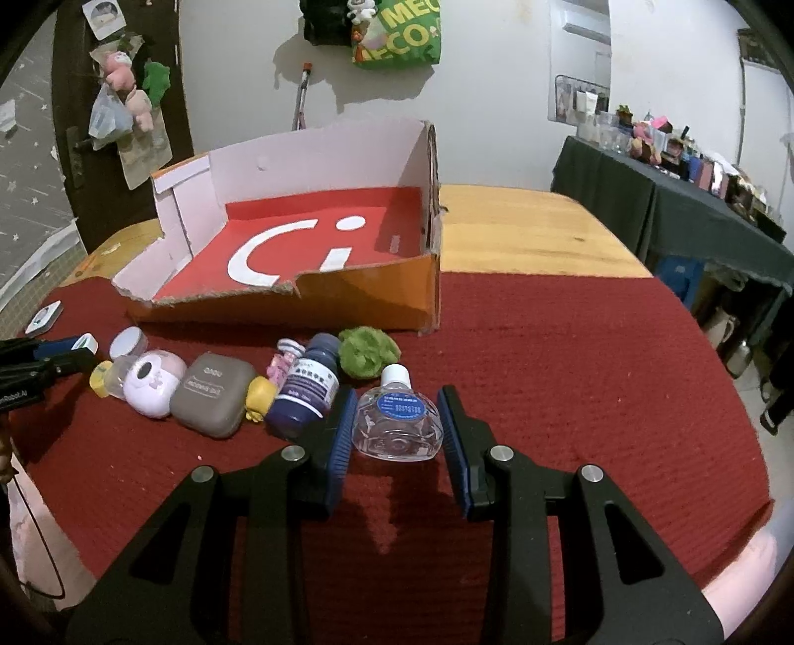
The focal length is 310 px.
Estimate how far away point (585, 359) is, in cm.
16.6
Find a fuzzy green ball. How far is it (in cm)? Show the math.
Pixel: (367, 351)
Edge pixels: (338, 353), (401, 353)
Apparent size = 401 - 338 = 63 px
Physical size: about 3.3 cm
Depth = focal length * physical size / apparent size = 310 * 3.3 / 63 = 16.2 cm
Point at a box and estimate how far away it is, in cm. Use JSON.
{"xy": [348, 297], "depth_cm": 16.5}
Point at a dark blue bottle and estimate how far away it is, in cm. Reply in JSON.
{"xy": [307, 387], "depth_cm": 13.4}
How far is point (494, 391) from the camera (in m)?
0.16
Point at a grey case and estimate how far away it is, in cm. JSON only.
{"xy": [214, 394], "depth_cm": 13.8}
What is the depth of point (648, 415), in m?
0.13
